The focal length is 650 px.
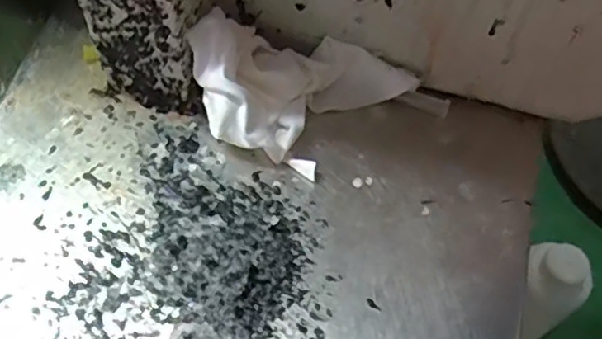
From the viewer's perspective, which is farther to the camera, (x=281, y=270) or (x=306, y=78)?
(x=306, y=78)

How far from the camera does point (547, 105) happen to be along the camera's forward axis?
289mm

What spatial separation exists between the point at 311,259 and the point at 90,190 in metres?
0.10

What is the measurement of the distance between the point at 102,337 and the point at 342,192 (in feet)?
0.36

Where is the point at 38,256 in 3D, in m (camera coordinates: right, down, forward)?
(-0.101, 0.034, 0.251)

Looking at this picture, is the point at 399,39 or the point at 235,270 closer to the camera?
the point at 235,270

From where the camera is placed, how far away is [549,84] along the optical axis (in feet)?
0.92

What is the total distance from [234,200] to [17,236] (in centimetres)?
8.6

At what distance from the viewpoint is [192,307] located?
24.4 centimetres

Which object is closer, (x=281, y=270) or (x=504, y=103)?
(x=281, y=270)

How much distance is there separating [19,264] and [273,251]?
0.319 feet

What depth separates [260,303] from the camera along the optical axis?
0.811ft

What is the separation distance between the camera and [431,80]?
295mm

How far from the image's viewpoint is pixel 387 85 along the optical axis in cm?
29.2

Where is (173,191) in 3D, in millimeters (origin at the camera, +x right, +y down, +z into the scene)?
(-52, 9, 269)

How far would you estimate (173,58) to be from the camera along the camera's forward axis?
261 millimetres

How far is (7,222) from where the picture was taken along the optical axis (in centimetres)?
25.7

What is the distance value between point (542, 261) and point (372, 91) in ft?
1.80

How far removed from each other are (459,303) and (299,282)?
0.06 m

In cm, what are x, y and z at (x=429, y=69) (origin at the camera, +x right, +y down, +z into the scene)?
(5.7, -4.4, 29.0)

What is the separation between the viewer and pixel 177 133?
284 millimetres
